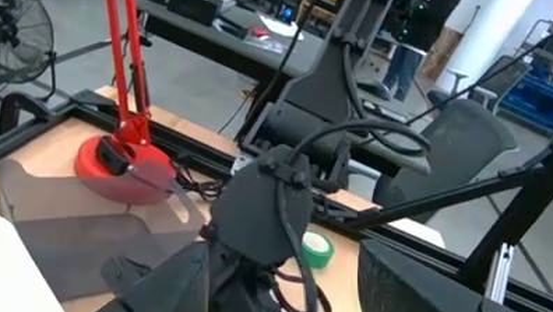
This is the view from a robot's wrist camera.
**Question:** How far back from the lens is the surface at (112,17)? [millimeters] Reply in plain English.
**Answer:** Along the camera's viewing axis, the surface at (112,17) is 576 millimeters out.

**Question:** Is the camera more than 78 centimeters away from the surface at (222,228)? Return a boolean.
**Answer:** False

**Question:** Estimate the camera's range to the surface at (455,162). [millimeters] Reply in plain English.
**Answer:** Along the camera's viewing axis, the surface at (455,162) is 1423 millimeters out.

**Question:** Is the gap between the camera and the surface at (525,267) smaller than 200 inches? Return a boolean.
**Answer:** True

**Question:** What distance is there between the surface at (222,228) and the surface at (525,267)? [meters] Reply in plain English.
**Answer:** A string stretched from the surface at (222,228) to the surface at (525,267) would measure 3.256 meters.

